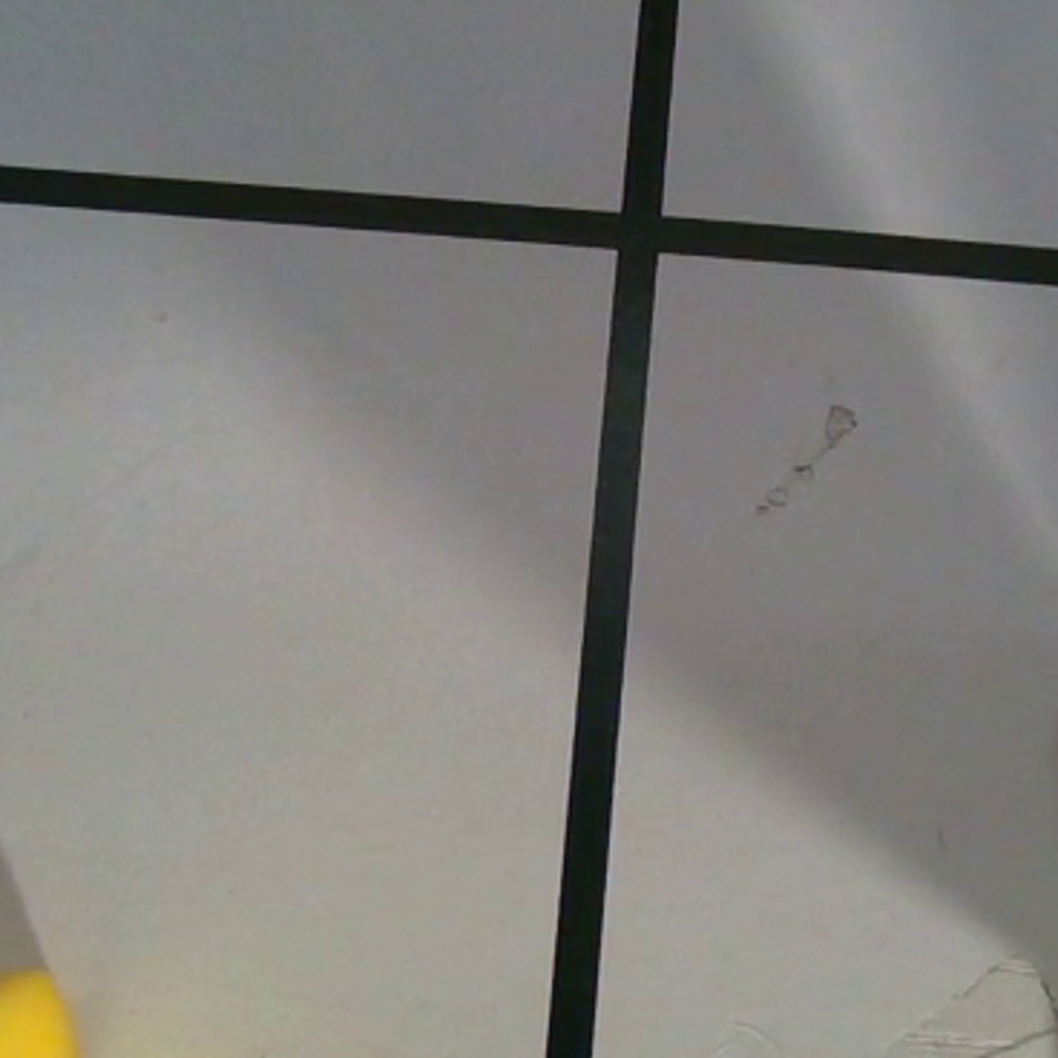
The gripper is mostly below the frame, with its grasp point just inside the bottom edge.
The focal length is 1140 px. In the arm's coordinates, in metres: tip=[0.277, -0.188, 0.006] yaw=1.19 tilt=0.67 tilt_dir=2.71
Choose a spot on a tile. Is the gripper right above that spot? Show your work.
Tile: pixel (406, 56)
Spot straight below the gripper: (631, 1025)
Offset right in the picture: about -0.022 m
Offset up in the picture: about 0.093 m
Picture right, in the arm's axes = (cos(yaw), sin(yaw)) = (cos(1.19), sin(1.19)) = (0.372, 0.928)
Picture up, in the arm's axes = (-sin(yaw), cos(yaw)) = (-0.928, 0.372)
Move = offset right * picture right + offset up * picture up = -0.022 * (0.372, 0.928) + 0.093 * (-0.928, 0.372) = (-0.094, 0.014) m
Goal = tip + move = (0.277, -0.188) + (-0.094, 0.014) = (0.183, -0.174) m
Distance to move = sqrt((-0.094)^2 + 0.014^2) = 0.095 m
Lined up (within 0.02 m)? 0.095 >= 0.02, so no
